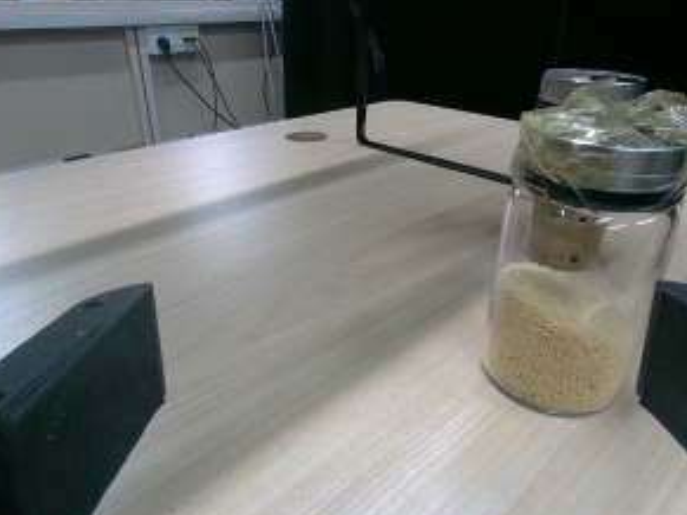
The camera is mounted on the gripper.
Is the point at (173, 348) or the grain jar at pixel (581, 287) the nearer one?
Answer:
the grain jar at pixel (581, 287)
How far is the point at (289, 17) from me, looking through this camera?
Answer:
154.1 centimeters
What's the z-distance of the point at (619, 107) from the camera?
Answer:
16.6 centimeters
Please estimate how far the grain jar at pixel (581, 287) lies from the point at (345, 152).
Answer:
38.0 centimeters
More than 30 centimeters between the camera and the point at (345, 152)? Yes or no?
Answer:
yes
